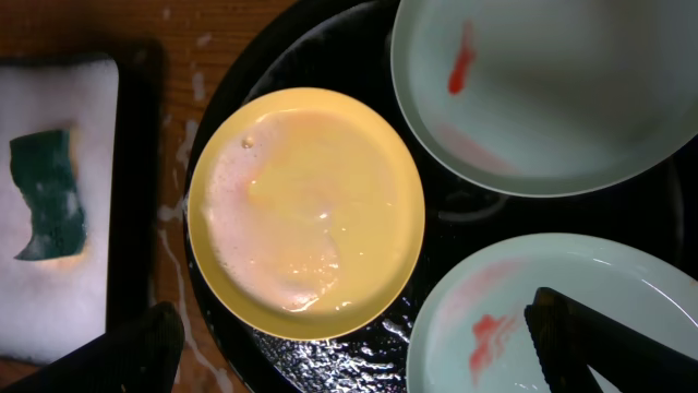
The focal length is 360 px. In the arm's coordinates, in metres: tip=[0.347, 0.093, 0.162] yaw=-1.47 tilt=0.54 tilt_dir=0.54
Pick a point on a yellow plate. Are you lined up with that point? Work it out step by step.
Yellow plate: at (295, 326)
Spot straight below the gripper: (403, 257)
Error right in the image ≈ -0.081 m
Error up in the image ≈ -0.054 m
Image right, in the arm's axes = (cos(yaw), sin(yaw)) = (cos(-1.47), sin(-1.47)) = (0.101, -0.995)
Image up, in the arm's axes = (-sin(yaw), cos(yaw)) = (0.995, 0.101)
Move = error right × image right + error up × image up = -0.081 × (0.101, -0.995) + (-0.054) × (0.995, 0.101) = (-0.062, 0.075) m
Goal = tip + move = (0.347, 0.093) + (-0.062, 0.075) = (0.285, 0.168) m
Length of the move = √((-0.062)² + 0.075²) = 0.097 m
Lined up (within 0.02 m)? 0.097 ≥ 0.02, so no
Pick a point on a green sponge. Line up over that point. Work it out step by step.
Green sponge: at (39, 164)
Spot straight below the gripper: (403, 257)
Error right in the image ≈ -0.317 m
Error up in the image ≈ 0.074 m
Image right, in the arm's axes = (cos(yaw), sin(yaw)) = (cos(-1.47), sin(-1.47)) = (0.101, -0.995)
Image up, in the arm's axes = (-sin(yaw), cos(yaw)) = (0.995, 0.101)
Move = error right × image right + error up × image up = -0.317 × (0.101, -0.995) + 0.074 × (0.995, 0.101) = (0.042, 0.323) m
Goal = tip + move = (0.347, 0.093) + (0.042, 0.323) = (0.389, 0.416) m
Length of the move = √(0.042² + 0.323²) = 0.326 m
Lined up before the move (within 0.02 m)? 0.326 ≥ 0.02, so no
